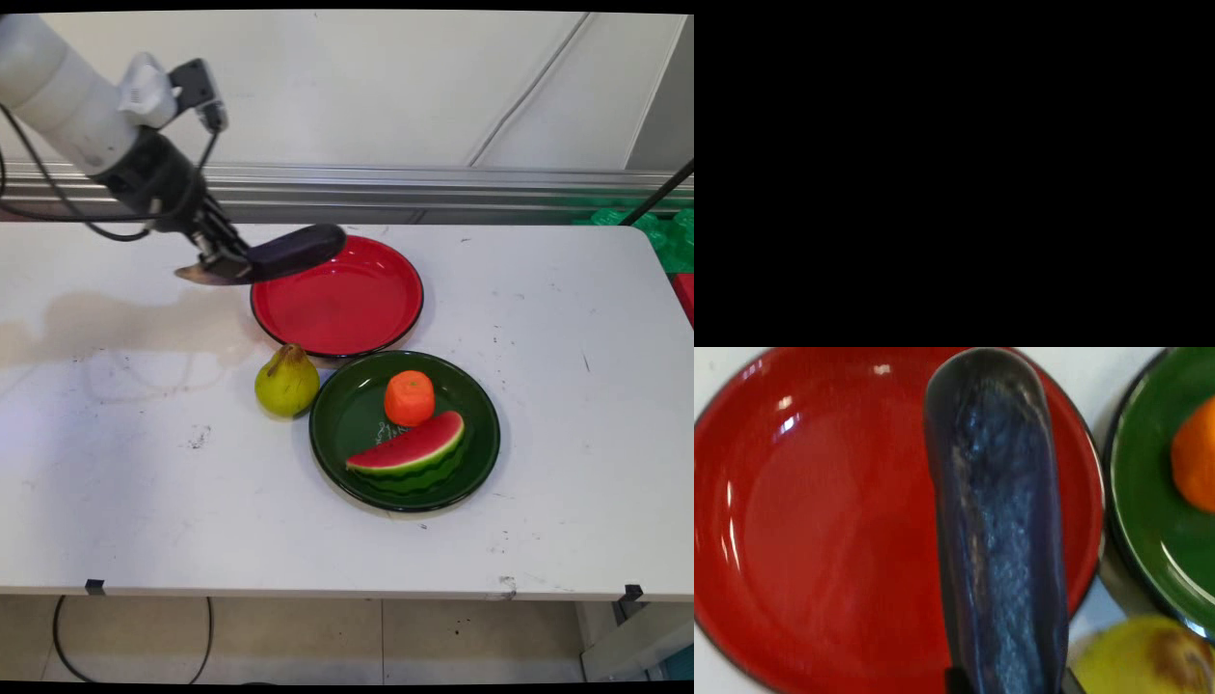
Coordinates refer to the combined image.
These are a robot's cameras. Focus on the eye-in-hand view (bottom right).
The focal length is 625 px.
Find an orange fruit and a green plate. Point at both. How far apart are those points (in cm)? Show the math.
Orange fruit: pixel (1204, 449), depth ≈ 33.6 cm
Green plate: pixel (1143, 490), depth ≈ 36.3 cm
Gap in the image plane ≈ 2.7 cm
Depth gap = 36.3 - 33.6 = 2.7 cm
Total distance = √(gap in the image plane² + depth gap²) = √(2.7² + 2.7²) = 3.8 cm
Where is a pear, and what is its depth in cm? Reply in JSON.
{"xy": [1154, 672], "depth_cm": 26.8}
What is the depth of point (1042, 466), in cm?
15.6
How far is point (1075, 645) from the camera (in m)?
0.36
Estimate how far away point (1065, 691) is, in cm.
16.1
